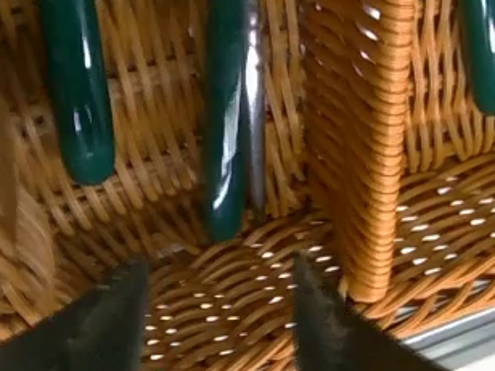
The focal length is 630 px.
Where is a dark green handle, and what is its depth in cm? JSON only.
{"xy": [77, 90], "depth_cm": 15.7}
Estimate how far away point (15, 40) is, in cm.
15.5
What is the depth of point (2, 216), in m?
0.131
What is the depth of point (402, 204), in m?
0.224
